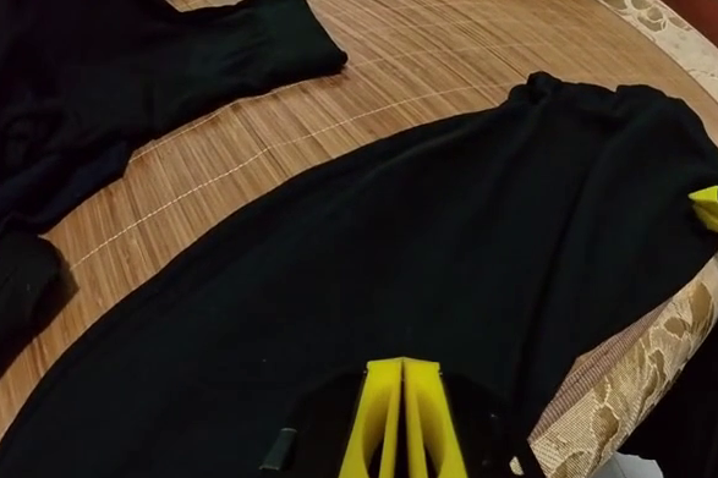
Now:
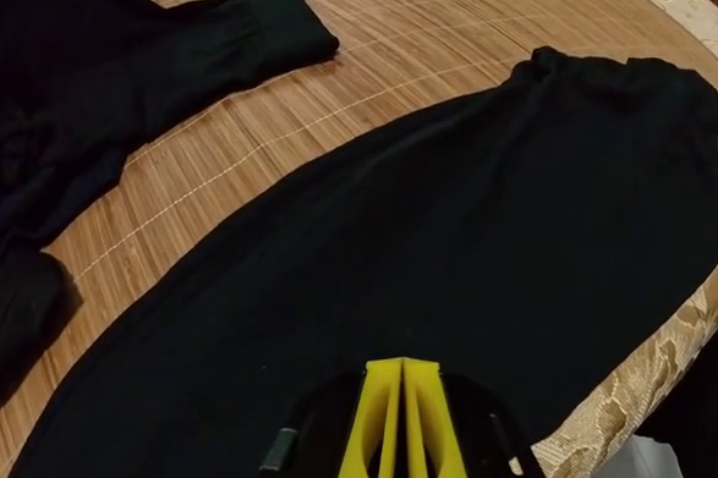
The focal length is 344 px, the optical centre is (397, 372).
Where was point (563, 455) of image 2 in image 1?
[559, 458]
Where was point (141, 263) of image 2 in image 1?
[141, 254]
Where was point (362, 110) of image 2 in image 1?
[367, 122]
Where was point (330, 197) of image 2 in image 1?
[335, 200]
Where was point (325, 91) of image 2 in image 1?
[332, 102]
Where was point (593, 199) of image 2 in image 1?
[584, 215]
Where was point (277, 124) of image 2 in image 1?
[284, 129]
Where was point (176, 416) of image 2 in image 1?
[168, 408]
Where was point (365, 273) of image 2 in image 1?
[367, 273]
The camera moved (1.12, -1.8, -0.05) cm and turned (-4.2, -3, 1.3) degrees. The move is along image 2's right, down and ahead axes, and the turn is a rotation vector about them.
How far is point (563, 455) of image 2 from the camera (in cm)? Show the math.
In image 1: (559, 458)
Lens distortion: too large to triangulate
Depth ≈ 23.9 cm
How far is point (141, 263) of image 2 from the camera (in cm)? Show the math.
In image 1: (141, 254)
Lens distortion: too large to triangulate
Depth ≈ 22.8 cm
